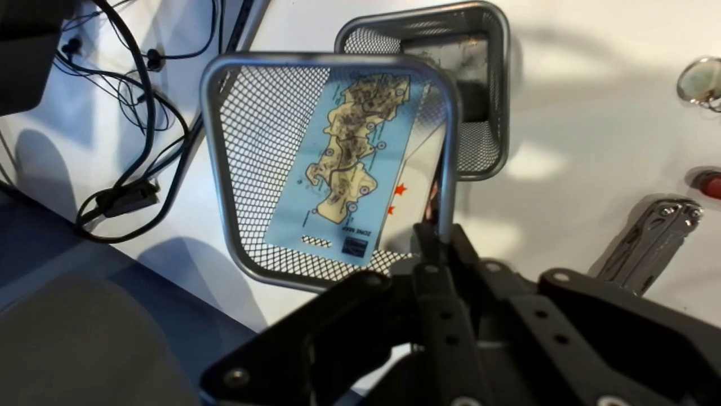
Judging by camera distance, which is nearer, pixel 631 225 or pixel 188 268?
pixel 631 225

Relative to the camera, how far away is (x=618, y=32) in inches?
11.25

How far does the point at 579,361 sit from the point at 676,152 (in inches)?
11.78

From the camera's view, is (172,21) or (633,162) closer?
(633,162)

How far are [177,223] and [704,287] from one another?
1.716 feet

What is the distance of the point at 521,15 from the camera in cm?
30.0

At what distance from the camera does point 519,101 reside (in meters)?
0.32

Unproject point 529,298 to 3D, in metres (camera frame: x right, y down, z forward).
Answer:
(0.042, 0.023, 0.104)

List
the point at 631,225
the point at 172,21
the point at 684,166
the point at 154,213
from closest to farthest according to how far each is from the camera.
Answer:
the point at 684,166
the point at 631,225
the point at 172,21
the point at 154,213

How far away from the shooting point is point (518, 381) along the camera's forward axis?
0.282 feet

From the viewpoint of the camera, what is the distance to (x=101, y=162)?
1.594ft

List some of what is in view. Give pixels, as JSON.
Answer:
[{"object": "blue map-printed sachet", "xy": [349, 158]}]

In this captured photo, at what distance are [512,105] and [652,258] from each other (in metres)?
0.16

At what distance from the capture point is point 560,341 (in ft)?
0.29

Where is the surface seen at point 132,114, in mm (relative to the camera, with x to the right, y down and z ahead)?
(-247, -98, 442)

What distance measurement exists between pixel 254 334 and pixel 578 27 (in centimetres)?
47.4

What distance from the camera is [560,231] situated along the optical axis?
0.35 meters

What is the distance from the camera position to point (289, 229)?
196 mm
